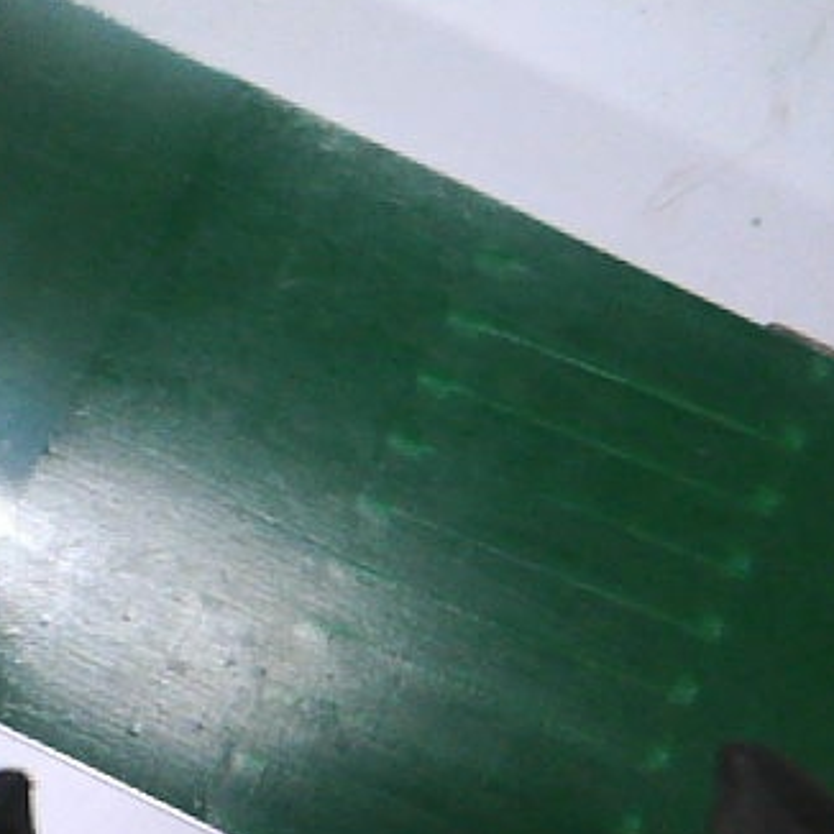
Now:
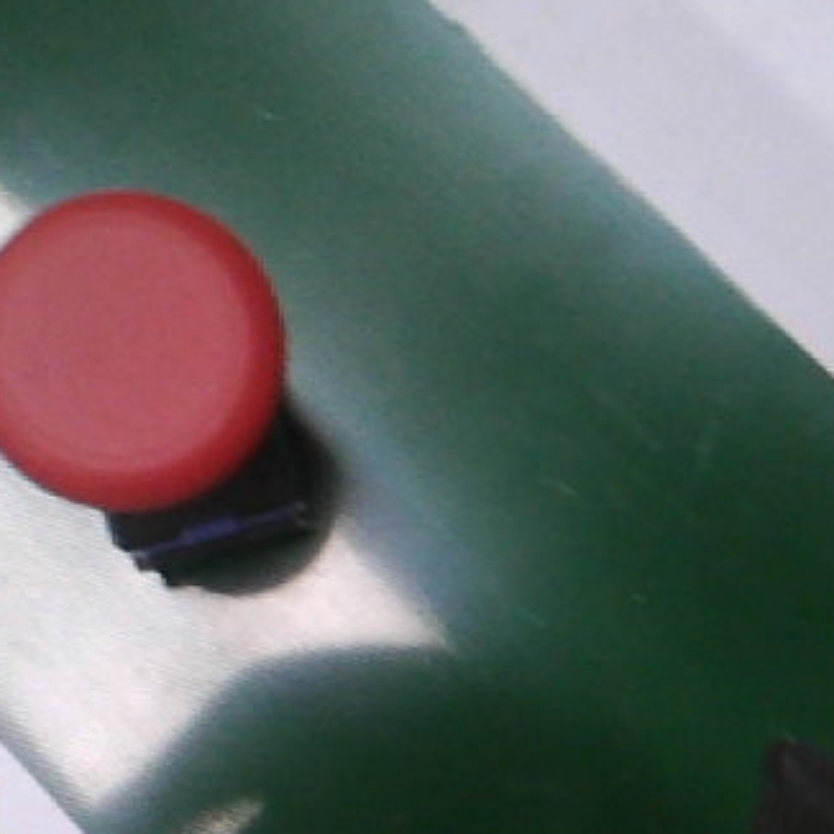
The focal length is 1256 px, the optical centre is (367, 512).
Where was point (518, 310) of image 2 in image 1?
[193, 200]
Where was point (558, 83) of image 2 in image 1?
[195, 37]
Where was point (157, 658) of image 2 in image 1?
out of view
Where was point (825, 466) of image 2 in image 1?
[465, 243]
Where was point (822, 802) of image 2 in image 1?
on the gripper
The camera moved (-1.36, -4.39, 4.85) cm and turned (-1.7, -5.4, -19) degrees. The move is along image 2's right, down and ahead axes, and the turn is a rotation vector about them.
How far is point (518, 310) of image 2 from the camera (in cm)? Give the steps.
In image 1: (193, 200)
Lens distortion: small
Corrected for the turn = (193, 200) rotated by (1.7, 5.4, 19) degrees = (427, 142)
Parallax in y = 142 - 310 = -168 px
Pixels from centre = 142 - 512 = -370 px
Depth = (focal length * move down - pixels from centre * move ahead) / parallax = (1256 * (-4.39) - (-370) * 4.85) / (-168) = (-5513.84 - (-1794.5)) / (-168) = -3719.34 / (-168) = 22.1 cm
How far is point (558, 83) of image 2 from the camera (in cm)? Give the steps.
In image 1: (195, 37)
Lens distortion: small
Corrected for the turn = (195, 37) rotated by (1.7, 5.4, 19) degrees = (482, -15)
Parallax in y = -15 - 83 = -98 px
Pixels from centre = -15 - 512 = -527 px
Depth = (focal length * move down - pixels from centre * move ahead) / parallax = (1256 * (-4.39) - (-527) * 4.85) / (-98) = (-5513.84 - (-2555.95)) / (-98) = -2957.89 / (-98) = 30.2 cm
